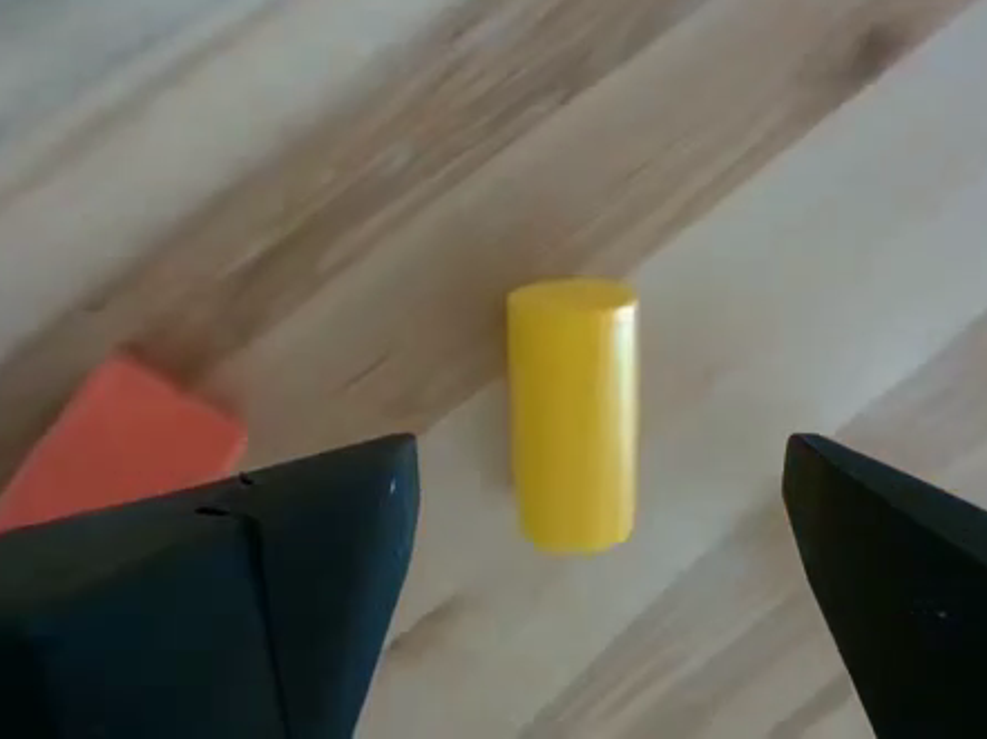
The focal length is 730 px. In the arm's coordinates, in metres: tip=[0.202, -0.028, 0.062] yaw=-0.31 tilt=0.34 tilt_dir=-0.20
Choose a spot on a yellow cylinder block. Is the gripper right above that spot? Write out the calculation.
Yellow cylinder block: at (570, 409)
Spot straight below the gripper: (478, 331)
Gap right in the picture: about 0.013 m
Gap up in the picture: about -0.012 m
Picture right, in the arm's axes = (cos(yaw), sin(yaw)) = (cos(-0.31), sin(-0.31)) = (0.952, -0.305)
Picture up, in the arm's axes = (-sin(yaw), cos(yaw)) = (0.305, 0.952)
Move = gap right * picture right + gap up * picture up = 0.013 * (0.952, -0.305) + (-0.012) * (0.305, 0.952) = (0.009, -0.015) m
Target = tip + move = (0.202, -0.028) + (0.009, -0.015) = (0.211, -0.043) m
Distance to move = sqrt(0.009^2 + (-0.015)^2) = 0.017 m
Lined up (within 0.02 m)? 0.017 < 0.02, so yes
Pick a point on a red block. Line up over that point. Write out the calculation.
Red block: at (112, 438)
Spot straight below the gripper: (478, 331)
Gap right in the picture: about -0.077 m
Gap up in the picture: about -0.005 m
Picture right, in the arm's axes = (cos(yaw), sin(yaw)) = (cos(-0.31), sin(-0.31)) = (0.952, -0.305)
Picture up, in the arm's axes = (-sin(yaw), cos(yaw)) = (0.305, 0.952)
Move = gap right * picture right + gap up * picture up = -0.077 * (0.952, -0.305) + (-0.005) * (0.305, 0.952) = (-0.075, 0.019) m
Target = tip + move = (0.202, -0.028) + (-0.075, 0.019) = (0.127, -0.009) m
Distance to move = sqrt((-0.075)^2 + 0.019^2) = 0.077 m
Lined up already (within 0.02 m)? 0.077 >= 0.02, so no
